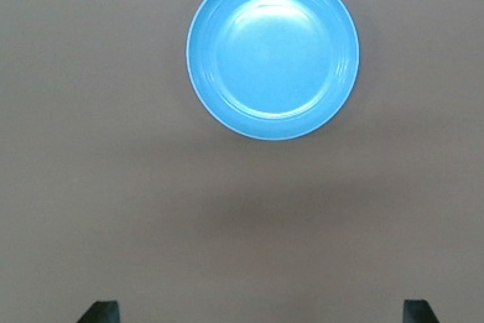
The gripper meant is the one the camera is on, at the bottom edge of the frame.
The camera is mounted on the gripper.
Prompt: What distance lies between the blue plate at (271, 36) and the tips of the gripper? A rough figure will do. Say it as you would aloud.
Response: seventeen inches

